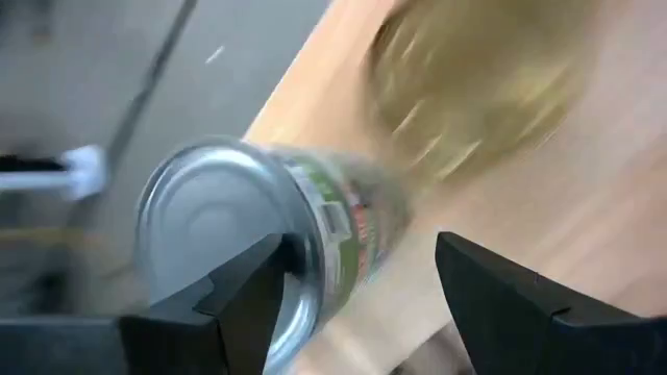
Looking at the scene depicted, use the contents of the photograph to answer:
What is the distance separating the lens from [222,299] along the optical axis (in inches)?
2.46

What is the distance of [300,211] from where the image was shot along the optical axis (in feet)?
0.335

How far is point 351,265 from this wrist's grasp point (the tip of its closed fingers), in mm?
13

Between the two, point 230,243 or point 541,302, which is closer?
point 541,302

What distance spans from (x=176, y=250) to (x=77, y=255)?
8.182ft

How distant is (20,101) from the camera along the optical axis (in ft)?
7.212

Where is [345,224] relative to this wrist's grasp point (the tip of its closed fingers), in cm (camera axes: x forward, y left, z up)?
(0.7, 0.7, 0.7)

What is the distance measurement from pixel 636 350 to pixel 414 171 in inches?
6.50

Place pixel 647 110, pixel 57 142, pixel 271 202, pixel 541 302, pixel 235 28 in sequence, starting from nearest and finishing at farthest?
1. pixel 541 302
2. pixel 271 202
3. pixel 647 110
4. pixel 235 28
5. pixel 57 142

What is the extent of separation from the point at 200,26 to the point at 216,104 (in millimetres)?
351

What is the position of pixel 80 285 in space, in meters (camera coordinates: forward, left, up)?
(2.070, 1.581, -0.594)

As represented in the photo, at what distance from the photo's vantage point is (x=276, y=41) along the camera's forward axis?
4.371 ft

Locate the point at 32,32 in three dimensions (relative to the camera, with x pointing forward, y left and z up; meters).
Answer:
(2.036, 1.843, 0.959)

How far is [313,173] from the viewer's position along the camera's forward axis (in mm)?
115

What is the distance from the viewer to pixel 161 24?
157.0 cm

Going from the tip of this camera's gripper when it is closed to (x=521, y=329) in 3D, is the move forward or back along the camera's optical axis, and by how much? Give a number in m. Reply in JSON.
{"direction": "back", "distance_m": 0.044}

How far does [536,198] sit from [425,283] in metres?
0.080

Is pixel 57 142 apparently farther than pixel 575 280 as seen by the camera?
Yes

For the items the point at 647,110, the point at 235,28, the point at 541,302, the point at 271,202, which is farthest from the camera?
the point at 235,28

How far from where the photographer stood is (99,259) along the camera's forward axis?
1956 millimetres

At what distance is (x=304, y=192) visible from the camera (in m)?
0.103

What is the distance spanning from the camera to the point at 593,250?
17.2cm

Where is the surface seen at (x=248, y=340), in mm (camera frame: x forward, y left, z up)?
(70, 18, -31)

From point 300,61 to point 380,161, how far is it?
8.9 cm

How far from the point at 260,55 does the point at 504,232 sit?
1.372 m

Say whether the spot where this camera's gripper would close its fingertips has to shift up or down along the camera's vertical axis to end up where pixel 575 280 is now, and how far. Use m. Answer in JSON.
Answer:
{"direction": "down", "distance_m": 0.029}

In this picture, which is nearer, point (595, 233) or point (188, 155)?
point (188, 155)
